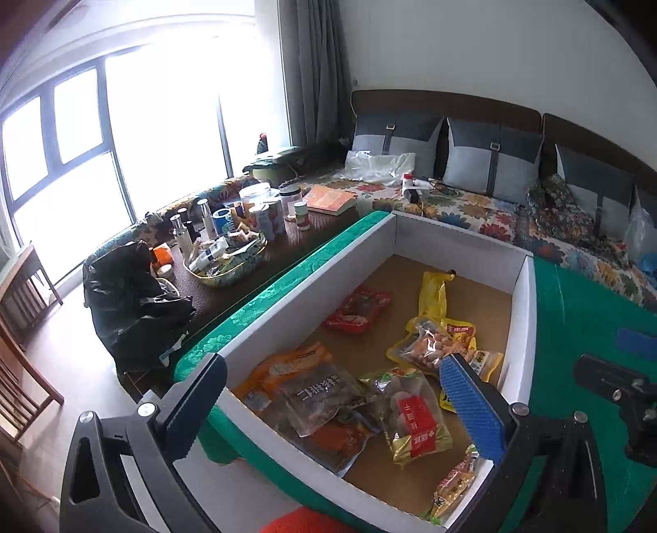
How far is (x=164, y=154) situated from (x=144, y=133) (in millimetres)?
356

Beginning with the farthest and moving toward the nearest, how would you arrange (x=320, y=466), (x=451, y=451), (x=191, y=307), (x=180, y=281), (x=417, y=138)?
1. (x=417, y=138)
2. (x=180, y=281)
3. (x=191, y=307)
4. (x=451, y=451)
5. (x=320, y=466)

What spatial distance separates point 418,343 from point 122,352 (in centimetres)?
51.5

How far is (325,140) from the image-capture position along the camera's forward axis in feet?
5.165

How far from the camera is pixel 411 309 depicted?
41.3 cm

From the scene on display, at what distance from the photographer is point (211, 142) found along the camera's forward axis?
2.360m

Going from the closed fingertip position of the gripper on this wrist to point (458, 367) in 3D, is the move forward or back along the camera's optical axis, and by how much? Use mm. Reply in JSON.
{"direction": "back", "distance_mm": 39}

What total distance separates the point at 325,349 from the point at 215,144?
9.839 feet

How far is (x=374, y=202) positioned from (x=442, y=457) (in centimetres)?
99.5

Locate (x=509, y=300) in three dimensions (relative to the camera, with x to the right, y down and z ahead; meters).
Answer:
(0.351, 0.037, 0.405)

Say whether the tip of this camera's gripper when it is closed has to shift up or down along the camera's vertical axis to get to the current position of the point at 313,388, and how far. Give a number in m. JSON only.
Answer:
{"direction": "down", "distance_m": 0.088}

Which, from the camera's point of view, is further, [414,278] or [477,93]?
[477,93]

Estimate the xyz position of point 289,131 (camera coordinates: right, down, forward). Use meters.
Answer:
(-0.283, -1.029, 1.490)

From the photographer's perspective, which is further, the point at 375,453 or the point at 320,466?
the point at 375,453

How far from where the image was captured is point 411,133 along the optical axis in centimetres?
119.9

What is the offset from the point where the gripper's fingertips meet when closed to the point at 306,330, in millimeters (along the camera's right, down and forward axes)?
(-37, 38, 239)

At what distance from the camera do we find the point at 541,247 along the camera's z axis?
693 mm

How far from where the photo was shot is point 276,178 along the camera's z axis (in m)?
1.405

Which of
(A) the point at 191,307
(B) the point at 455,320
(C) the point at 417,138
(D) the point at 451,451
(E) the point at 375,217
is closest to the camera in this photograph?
(D) the point at 451,451

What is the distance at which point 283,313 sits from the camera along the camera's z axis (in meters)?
0.314

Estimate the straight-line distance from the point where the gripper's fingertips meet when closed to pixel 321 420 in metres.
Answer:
0.152

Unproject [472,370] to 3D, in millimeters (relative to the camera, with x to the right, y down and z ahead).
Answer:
(58, 36, 87)

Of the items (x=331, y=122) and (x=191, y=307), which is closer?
(x=191, y=307)

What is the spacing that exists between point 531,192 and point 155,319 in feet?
4.504

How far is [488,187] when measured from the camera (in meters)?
1.036

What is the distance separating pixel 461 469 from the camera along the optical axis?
180 mm

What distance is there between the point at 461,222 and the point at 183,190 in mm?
2772
